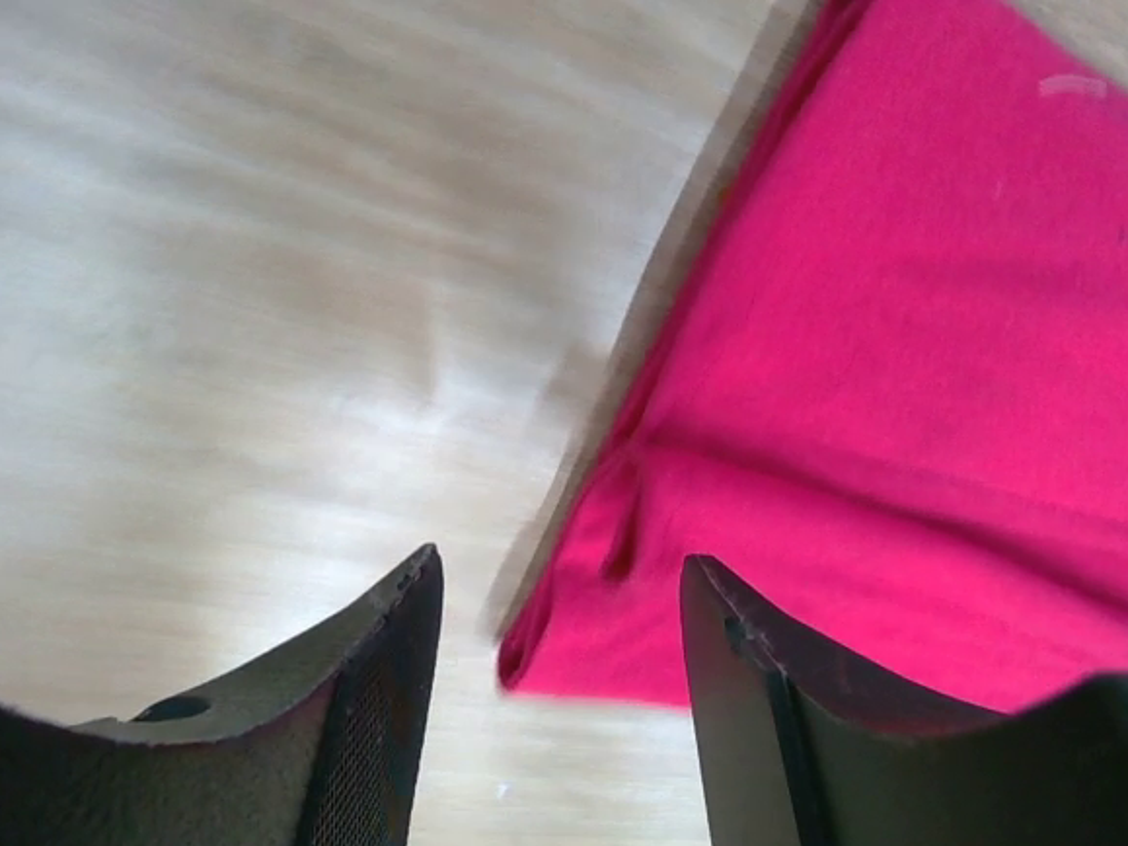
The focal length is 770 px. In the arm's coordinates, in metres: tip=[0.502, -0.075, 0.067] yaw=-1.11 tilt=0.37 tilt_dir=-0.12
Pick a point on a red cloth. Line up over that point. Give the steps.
Red cloth: at (918, 400)
Where the gripper would land: (530, 450)
Gap right in the picture ≈ 0.100 m
Gap up in the picture ≈ 0.006 m
Picture right, in the arm's axes = (cos(yaw), sin(yaw)) = (cos(-1.11), sin(-1.11)) = (0.445, -0.896)
Picture up, in the arm's axes = (-sin(yaw), cos(yaw)) = (0.896, 0.445)
Move = gap right × picture right + gap up × picture up = 0.100 × (0.445, -0.896) + 0.006 × (0.896, 0.445) = (0.050, -0.087) m
Target = tip + move = (0.502, -0.075) + (0.050, -0.087) = (0.552, -0.162) m
Length of the move = √(0.050² + (-0.087)²) = 0.100 m
Already lined up (within 0.02 m)? 0.100 ≥ 0.02, so no
